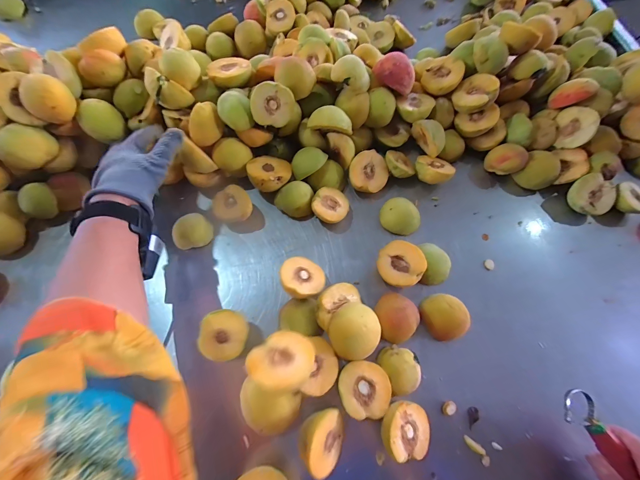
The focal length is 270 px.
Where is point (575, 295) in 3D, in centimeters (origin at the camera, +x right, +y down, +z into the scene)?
(35.9, 7.8, 38.3)

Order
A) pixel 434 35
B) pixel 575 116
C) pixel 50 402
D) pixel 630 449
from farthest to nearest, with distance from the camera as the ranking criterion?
pixel 434 35 > pixel 575 116 > pixel 630 449 > pixel 50 402

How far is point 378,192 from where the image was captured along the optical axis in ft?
1.431

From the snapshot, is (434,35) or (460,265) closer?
(460,265)

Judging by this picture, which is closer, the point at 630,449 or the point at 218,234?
the point at 630,449

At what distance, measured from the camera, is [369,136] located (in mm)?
454

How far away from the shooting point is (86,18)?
0.629 meters

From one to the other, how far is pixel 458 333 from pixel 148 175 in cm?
42.0

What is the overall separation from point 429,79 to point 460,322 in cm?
37.1

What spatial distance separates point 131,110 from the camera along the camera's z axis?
40.3 centimetres

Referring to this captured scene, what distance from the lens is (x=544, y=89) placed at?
43.7cm

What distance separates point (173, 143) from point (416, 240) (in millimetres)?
356

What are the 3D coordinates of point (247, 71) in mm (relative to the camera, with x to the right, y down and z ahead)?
(-109, -251, 407)

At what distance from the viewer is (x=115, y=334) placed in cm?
20.3

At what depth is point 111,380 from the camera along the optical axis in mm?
185

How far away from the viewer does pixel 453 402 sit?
1.072 feet

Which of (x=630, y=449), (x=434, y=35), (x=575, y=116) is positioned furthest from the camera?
(x=434, y=35)

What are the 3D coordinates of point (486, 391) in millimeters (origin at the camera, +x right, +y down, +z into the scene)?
(207, 188, 338)

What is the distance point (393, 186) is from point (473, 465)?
0.369 metres

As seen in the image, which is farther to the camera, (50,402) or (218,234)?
(218,234)

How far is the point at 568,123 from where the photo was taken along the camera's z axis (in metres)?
0.406

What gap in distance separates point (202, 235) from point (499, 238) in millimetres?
446
